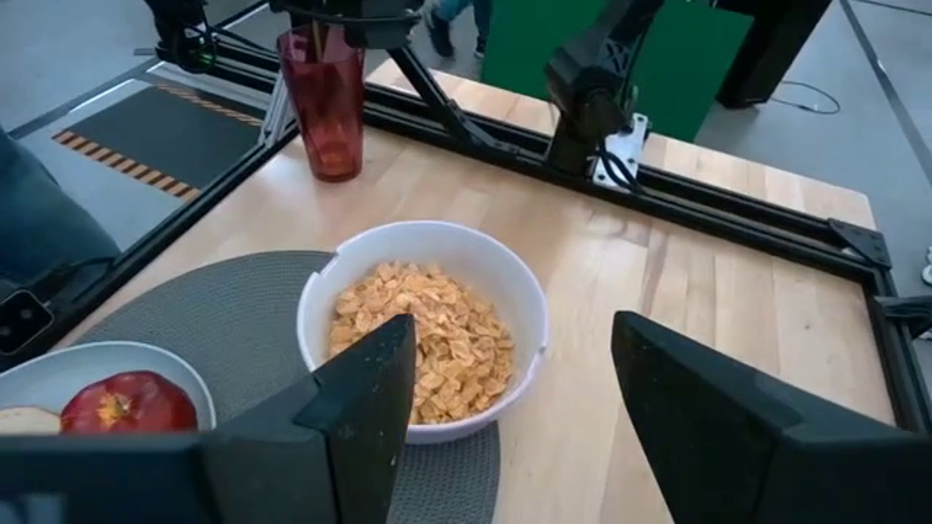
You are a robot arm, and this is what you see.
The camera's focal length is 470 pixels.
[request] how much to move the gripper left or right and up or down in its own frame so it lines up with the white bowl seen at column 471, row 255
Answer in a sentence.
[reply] The in-plane displacement from the gripper axis to the white bowl seen at column 471, row 255 amounts to 0.6 cm left and 8.7 cm down.
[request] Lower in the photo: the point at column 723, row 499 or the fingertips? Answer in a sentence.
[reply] The point at column 723, row 499 is lower in the photo.
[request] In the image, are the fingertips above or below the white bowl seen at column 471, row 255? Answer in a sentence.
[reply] The fingertips appear below the white bowl seen at column 471, row 255 in the image.
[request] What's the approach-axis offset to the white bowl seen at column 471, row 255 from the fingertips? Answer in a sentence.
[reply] The white bowl seen at column 471, row 255 lies ahead of the gripper tips, along the gripper axis, by 29.7 cm.
